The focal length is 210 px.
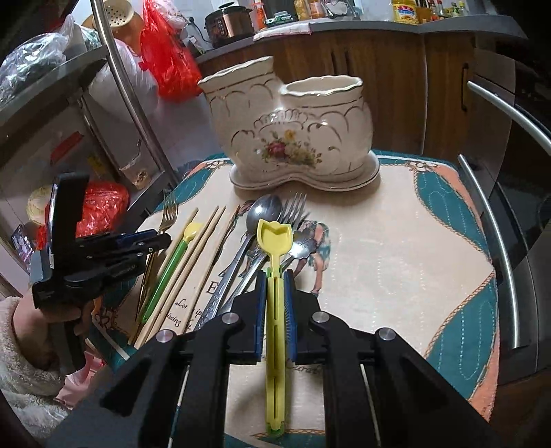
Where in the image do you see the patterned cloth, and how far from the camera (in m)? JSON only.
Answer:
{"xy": [396, 241], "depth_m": 0.165}

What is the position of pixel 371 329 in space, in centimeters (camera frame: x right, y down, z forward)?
(6.8, 7.2, 12.3)

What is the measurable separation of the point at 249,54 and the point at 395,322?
1158 mm

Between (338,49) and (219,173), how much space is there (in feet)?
2.816

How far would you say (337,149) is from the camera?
6.77 inches

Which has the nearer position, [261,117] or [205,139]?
[261,117]

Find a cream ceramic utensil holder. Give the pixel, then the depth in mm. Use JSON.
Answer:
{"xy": [292, 134], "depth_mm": 182}

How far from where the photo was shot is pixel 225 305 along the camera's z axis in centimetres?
16.2

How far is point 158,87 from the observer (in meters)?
0.655

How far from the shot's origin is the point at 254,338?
0.238 ft

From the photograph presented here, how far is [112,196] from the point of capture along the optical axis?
41.4 centimetres

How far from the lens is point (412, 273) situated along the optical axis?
14.1cm

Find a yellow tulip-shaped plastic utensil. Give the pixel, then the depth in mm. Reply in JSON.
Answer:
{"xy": [275, 275], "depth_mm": 130}

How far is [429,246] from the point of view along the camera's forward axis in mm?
150

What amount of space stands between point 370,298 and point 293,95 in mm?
174

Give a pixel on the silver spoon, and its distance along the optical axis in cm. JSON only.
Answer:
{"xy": [261, 210], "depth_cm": 21.8}

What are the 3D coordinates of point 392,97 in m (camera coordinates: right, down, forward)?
(0.557, -0.598, 0.736)

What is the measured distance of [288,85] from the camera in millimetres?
179

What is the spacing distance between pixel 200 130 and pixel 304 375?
49.55 inches

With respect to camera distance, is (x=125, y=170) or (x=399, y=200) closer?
(x=399, y=200)

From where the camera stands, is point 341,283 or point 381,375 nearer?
point 381,375
